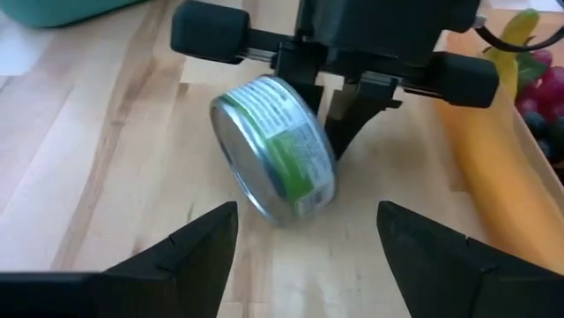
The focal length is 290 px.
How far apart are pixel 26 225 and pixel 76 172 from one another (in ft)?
0.138

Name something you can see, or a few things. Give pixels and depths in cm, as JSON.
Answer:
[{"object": "yellow banana", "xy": [493, 168], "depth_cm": 19.1}]

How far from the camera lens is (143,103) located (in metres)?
0.238

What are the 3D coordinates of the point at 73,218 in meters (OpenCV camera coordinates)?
(-0.137, 0.037, 0.183)

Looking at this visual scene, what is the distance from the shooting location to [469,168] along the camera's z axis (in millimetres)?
212

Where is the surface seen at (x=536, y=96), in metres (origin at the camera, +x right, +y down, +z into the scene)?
(0.196, -0.050, 0.219)

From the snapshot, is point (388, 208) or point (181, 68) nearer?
point (388, 208)

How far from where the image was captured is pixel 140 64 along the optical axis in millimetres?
264

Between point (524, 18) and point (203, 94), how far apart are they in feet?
0.771

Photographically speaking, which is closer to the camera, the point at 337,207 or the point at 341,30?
the point at 341,30

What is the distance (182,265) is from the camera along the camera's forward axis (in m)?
0.061

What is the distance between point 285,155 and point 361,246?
99mm

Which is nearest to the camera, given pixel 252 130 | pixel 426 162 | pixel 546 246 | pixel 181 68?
pixel 252 130

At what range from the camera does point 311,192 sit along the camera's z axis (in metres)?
0.132

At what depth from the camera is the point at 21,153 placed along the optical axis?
20.6 cm

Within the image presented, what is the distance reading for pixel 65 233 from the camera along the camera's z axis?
0.178 metres

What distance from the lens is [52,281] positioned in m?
0.035

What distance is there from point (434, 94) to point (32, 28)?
36.9cm
